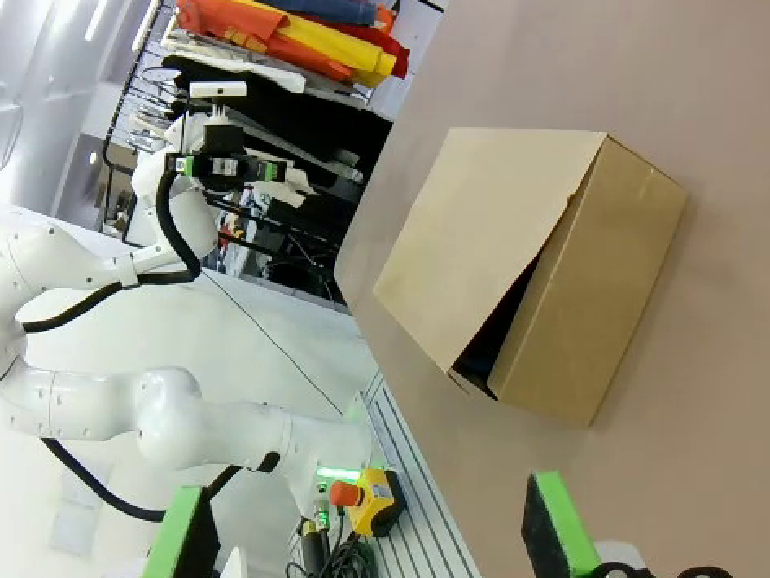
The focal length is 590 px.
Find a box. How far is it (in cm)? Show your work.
Pixel: (523, 267)
Opposite edges: (468, 389), (584, 132)
Span in the image = √((584 − 468)² + (389 − 132)²) = 282 px
Actual span ≈ 18.9 cm
Distance from the camera = focal length × actual span / span in the image = 590 × 18.9 / 282 = 39.5 cm
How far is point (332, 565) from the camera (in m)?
0.929
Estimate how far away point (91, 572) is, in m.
2.264
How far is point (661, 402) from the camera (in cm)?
33.6
